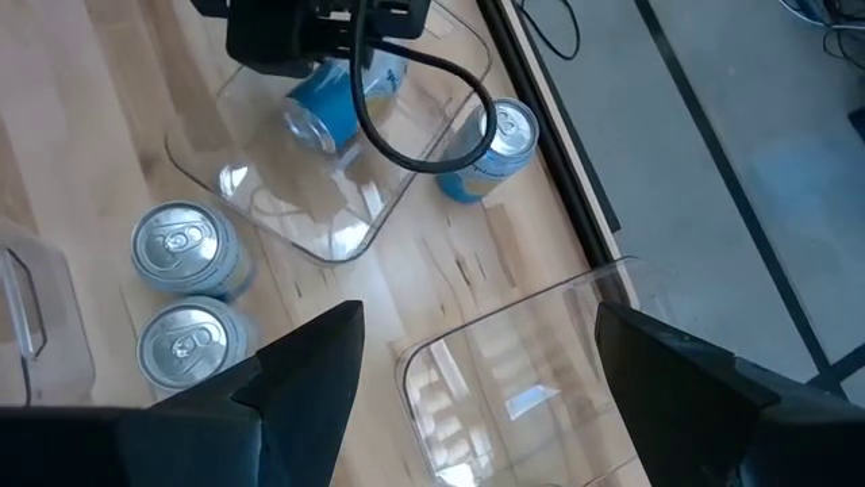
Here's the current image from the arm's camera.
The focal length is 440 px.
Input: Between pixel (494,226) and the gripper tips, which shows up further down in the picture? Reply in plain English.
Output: The gripper tips are further down in the picture.
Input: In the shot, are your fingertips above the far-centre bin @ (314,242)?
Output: No.
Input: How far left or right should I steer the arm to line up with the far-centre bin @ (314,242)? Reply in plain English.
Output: 132 mm left or so.
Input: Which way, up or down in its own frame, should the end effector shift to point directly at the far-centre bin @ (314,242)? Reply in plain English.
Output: Go down.
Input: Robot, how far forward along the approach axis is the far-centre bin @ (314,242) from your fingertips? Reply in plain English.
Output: 306 mm forward.
